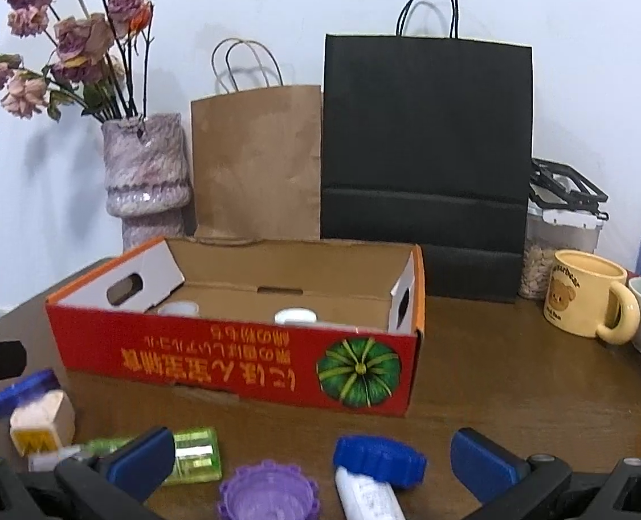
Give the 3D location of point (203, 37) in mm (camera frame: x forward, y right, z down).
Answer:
(600, -182, -367)

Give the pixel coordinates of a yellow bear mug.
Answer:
(587,298)

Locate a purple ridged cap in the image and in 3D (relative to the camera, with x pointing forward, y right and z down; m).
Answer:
[269, 508], at (0.189, -0.027, 0.126)

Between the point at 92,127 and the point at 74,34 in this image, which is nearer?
the point at 74,34

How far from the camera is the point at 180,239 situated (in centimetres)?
53.5

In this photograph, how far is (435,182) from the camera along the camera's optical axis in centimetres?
49.0

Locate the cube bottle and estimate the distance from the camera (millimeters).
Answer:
[40, 420], 228 millimeters

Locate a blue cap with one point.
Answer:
[380,460]

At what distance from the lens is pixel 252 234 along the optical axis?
1.957ft

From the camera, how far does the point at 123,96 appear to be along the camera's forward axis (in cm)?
56.7

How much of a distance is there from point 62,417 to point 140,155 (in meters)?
0.407

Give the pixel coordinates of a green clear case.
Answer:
(194,454)

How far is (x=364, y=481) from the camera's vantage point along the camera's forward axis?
198mm

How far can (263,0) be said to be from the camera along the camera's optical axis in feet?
1.853

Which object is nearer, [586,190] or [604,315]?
[604,315]

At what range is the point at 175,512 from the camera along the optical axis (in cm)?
20.2

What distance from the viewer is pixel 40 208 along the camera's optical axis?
2.514 ft

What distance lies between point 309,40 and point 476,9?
0.249m

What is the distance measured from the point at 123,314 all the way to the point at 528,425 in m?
0.326

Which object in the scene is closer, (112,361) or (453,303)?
(112,361)

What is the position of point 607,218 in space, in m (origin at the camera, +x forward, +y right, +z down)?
(0.452, 0.364, -0.069)

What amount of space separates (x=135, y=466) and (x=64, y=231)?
0.839 meters

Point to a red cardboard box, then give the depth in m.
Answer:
[228, 360], 0.303 m
